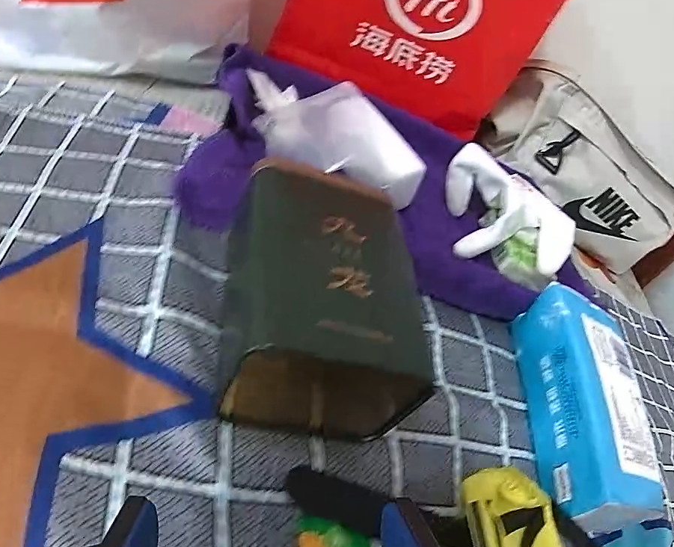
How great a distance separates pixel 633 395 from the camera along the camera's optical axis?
0.268m

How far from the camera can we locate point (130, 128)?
29.8 centimetres

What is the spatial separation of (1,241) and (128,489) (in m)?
0.147

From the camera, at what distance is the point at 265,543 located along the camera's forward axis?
0.157m

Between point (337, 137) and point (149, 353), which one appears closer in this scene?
point (149, 353)

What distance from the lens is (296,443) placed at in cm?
19.5

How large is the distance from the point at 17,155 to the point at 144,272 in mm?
133

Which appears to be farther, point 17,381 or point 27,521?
point 17,381

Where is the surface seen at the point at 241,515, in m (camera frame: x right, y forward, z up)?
(-0.037, 0.162, -0.096)

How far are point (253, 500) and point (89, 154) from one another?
9.23 inches

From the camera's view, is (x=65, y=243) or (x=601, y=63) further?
(x=601, y=63)

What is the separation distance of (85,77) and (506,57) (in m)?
0.378

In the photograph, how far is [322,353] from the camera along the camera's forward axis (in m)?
0.157

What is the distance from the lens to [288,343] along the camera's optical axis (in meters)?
0.154

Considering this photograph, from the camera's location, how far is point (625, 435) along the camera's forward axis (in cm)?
23.2

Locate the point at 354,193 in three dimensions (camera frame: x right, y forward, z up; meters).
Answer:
(0.010, 0.235, 0.041)

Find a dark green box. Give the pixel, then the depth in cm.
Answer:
(322, 304), 17.2 cm

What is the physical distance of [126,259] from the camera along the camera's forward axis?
0.219 meters
